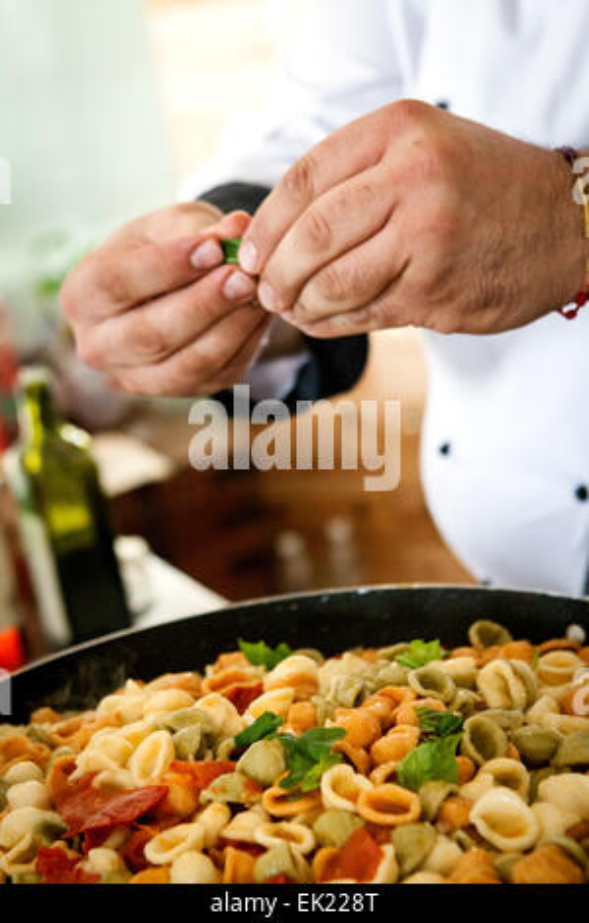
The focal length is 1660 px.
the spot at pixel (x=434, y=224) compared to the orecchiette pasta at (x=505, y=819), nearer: the orecchiette pasta at (x=505, y=819)
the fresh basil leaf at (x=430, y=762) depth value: 56.3cm
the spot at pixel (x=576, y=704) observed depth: 60.8cm
